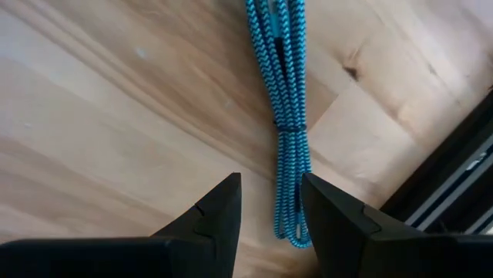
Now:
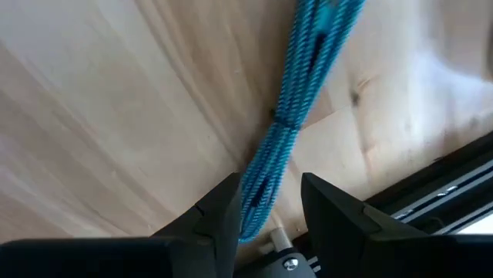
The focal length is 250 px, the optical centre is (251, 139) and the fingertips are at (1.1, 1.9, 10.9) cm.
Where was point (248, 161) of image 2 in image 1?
[276, 174]
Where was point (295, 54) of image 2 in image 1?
[266, 67]
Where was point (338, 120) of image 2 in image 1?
[346, 99]
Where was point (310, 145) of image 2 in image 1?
[329, 134]
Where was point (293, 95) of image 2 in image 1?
[282, 102]
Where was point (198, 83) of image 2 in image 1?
[200, 127]
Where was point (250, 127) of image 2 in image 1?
[264, 144]
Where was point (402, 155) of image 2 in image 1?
[443, 100]
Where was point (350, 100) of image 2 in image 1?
[349, 75]
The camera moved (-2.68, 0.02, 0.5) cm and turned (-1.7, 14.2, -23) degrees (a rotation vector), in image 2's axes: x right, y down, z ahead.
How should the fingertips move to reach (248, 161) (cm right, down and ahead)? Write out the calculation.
In image 1: (276, 174)
Lens distortion: small
Corrected for the turn = (276, 174) rotated by (1.7, -14.2, 23) degrees = (201, 162)
Parallax in x = 201 - 248 = -47 px
Pixels from centre = 201 - 251 = -50 px
Depth = (focal length * move right - pixels from centre * move ahead) / parallax = (250 * (-2.68) - (-50) * 0.5) / (-47) = (-670 - (-25)) / (-47) = -645 / (-47) = 13.7 cm
Right of the camera = (x - centre x) * depth / focal length = (248 - 251) * 13.7 / 250 = -0.2 cm
Down from the camera = (y - centre y) * depth / focal length = (161 - 139) * 13.7 / 250 = 1.2 cm
From the fingertips = (right, down, depth) - fingertips = (-0.2, 1.2, 13.7) - (1.1, 1.9, 10.9) = (-1.3, -0.7, 2.8) cm
Between the fingers? no
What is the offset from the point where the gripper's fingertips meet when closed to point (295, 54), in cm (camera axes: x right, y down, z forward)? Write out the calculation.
In image 1: (266, 67)
Lens distortion: small
Corrected for the turn = (266, 67) rotated by (1.7, -14.2, 23) degrees = (234, 58)
Parallax in x = 234 - 295 = -61 px
Pixels from centre = 234 - 251 = -17 px
Depth = (focal length * move right - pixels from centre * move ahead) / parallax = (250 * (-2.68) - (-17) * 0.5) / (-61) = (-670 - (-8.5)) / (-61) = -661.5 / (-61) = 10.8 cm
Right of the camera = (x - centre x) * depth / focal length = (295 - 251) * 10.8 / 250 = 1.9 cm
Down from the camera = (y - centre y) * depth / focal length = (54 - 139) * 10.8 / 250 = -3.7 cm
From the fingertips = (right, down, depth) - fingertips = (1.9, -3.7, 10.8) - (1.1, 1.9, 10.9) = (0.8, -5.6, -0.1) cm
Between the fingers? no
